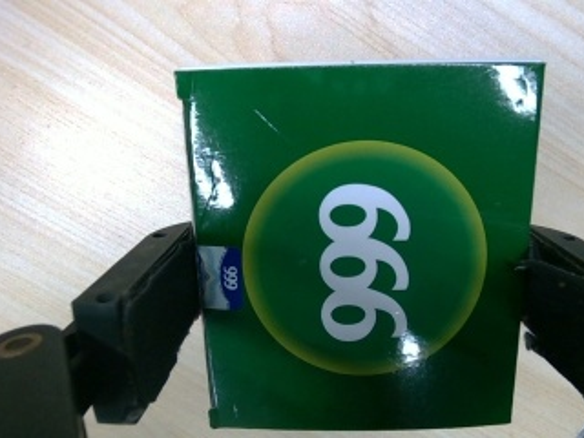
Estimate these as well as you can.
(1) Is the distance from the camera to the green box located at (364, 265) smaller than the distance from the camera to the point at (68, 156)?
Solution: Yes.
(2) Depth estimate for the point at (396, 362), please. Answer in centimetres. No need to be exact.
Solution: Somewhere near 8 cm.
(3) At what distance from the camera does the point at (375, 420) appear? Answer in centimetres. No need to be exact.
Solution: 8 cm, roughly.
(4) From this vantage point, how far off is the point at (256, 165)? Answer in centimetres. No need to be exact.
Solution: I'd estimate 7 cm.
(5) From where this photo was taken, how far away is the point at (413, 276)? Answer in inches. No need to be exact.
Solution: I'd say 3 in.
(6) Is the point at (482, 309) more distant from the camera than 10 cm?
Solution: No.
